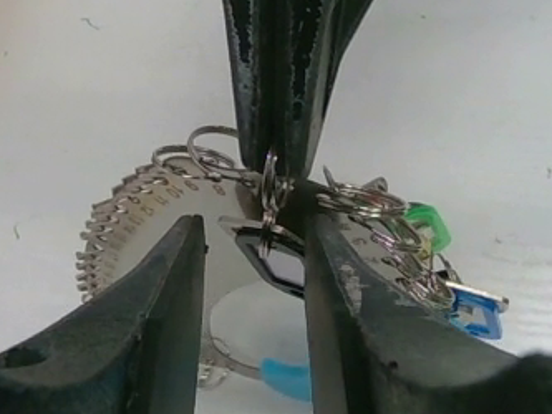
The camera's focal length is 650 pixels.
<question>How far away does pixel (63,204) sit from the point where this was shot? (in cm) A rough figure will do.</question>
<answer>34 cm.</answer>
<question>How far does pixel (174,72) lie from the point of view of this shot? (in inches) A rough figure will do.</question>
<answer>14 in.</answer>
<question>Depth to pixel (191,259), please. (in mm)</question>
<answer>122 mm.</answer>
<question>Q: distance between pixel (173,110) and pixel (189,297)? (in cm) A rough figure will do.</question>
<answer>25 cm.</answer>
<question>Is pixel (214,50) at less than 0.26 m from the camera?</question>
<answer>No.</answer>
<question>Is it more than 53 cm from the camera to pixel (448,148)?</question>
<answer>No.</answer>
